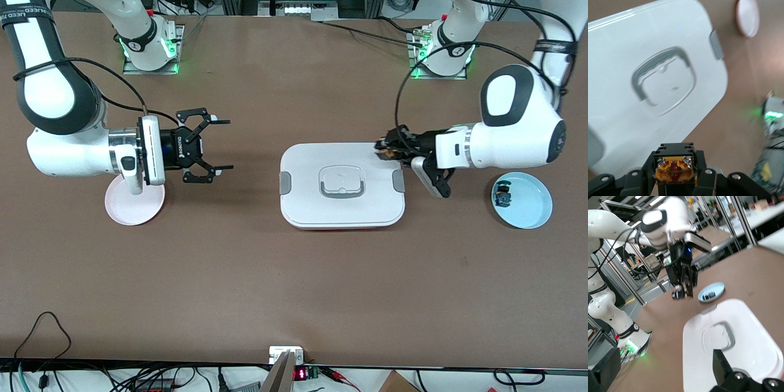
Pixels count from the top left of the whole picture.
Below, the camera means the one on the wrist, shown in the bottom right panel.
**camera to the switch @ (x=678, y=295) distance pls
[mm]**
553

**camera to the spot at pixel (x=709, y=374) distance pls
[mm]**
375

**camera to the spot at pixel (x=617, y=318) distance pls
[mm]**
841

